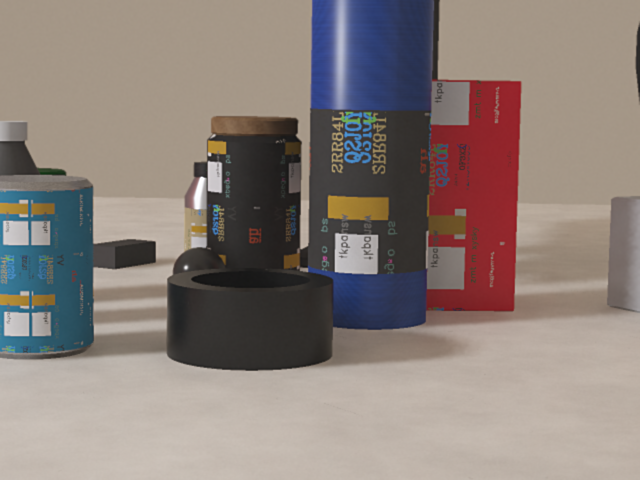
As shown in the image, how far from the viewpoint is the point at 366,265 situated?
3.117ft

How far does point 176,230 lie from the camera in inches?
62.40

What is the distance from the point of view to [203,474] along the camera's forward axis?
0.594m

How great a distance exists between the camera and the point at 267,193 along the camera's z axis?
111.5 cm

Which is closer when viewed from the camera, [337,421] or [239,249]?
[337,421]

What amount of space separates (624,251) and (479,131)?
0.151 metres

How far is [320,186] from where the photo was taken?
0.962 m

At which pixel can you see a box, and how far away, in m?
[473, 195], 1.032 m

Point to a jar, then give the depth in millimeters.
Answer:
(254,191), 1113 millimeters

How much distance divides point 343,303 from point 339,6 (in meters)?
0.208

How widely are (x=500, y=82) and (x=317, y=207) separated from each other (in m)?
0.178

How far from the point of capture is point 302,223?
1689 millimetres

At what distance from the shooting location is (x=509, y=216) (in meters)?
1.035

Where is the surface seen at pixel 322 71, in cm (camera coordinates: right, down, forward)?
(0.2, -11.9, 95.3)

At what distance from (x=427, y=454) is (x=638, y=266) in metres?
0.460

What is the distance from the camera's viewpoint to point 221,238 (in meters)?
1.126

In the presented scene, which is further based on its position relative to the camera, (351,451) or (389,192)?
(389,192)

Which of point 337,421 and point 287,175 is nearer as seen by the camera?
point 337,421

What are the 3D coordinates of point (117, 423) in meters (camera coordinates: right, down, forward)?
(-0.102, 0.093, 0.681)
